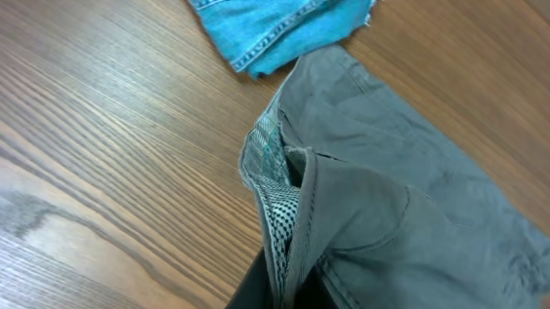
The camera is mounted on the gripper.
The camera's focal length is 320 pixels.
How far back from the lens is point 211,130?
36.8 cm

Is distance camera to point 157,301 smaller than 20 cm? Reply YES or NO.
NO

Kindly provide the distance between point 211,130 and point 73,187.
15.4 cm

